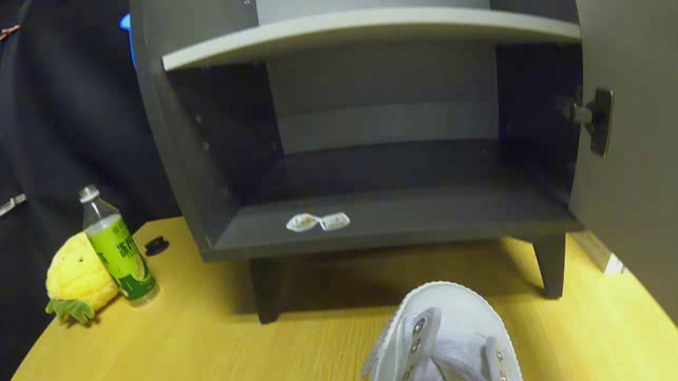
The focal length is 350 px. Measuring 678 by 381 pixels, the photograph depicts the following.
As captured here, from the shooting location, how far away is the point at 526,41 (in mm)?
291

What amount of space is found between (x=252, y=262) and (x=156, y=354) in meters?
0.180

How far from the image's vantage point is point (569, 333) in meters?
0.259

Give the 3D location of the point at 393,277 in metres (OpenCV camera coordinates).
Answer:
(0.064, 0.116, 0.389)

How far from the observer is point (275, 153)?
527 mm

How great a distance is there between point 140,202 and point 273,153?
14.49 inches

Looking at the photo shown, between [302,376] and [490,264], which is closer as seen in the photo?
[302,376]

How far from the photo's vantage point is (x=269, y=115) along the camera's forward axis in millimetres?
507

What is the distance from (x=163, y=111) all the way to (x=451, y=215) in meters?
0.261

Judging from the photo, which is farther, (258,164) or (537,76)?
(258,164)

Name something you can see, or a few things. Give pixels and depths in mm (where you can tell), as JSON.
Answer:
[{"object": "shoe cabinet", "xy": [372, 220], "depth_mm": 306}, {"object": "white shoe", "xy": [448, 369]}]

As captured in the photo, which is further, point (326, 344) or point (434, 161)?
point (434, 161)

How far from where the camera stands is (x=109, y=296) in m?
0.408

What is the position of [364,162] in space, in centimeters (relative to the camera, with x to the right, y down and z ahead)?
(3.3, -4.4, 46.2)

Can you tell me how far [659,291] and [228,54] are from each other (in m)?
0.360

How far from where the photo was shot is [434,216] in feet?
0.979

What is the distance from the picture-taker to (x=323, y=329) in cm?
32.6

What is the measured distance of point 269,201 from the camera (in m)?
0.385
